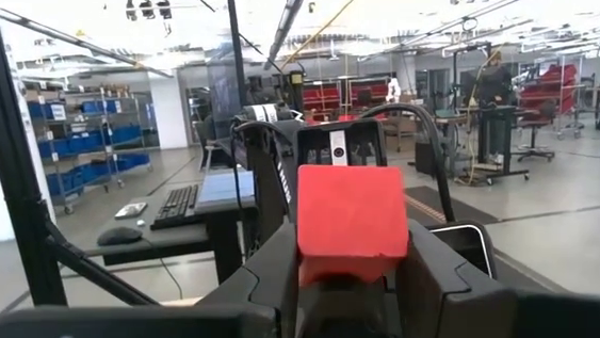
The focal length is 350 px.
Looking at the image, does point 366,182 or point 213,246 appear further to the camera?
point 213,246

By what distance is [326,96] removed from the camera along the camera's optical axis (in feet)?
17.181

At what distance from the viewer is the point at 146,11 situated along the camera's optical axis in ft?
15.002

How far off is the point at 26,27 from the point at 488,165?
5813mm

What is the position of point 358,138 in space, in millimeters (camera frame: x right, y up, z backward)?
(38, 20, -225)

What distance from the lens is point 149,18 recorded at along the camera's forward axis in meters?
4.624

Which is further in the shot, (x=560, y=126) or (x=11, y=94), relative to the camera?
(x=560, y=126)

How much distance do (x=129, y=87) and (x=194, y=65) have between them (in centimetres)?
97.9

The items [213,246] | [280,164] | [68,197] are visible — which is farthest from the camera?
[68,197]

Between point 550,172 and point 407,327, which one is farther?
point 550,172

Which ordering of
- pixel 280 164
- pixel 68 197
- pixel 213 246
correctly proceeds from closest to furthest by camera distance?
1. pixel 280 164
2. pixel 213 246
3. pixel 68 197

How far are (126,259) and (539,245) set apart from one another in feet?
10.934

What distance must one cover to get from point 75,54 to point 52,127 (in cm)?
109.7

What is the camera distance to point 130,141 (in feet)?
16.077

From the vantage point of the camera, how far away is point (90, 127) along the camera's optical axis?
14.960 ft

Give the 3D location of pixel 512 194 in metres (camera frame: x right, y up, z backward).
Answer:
(2.633, -0.318, -4.263)

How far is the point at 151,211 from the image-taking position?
3.894 feet

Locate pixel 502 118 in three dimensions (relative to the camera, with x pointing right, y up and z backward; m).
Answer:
(2.872, 0.709, -4.906)

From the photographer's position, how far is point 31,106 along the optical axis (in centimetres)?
373.7

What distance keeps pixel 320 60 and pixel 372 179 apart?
17.330 ft

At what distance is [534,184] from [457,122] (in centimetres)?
135.0

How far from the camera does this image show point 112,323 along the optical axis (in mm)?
35

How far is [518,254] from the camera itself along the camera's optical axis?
9.464 ft
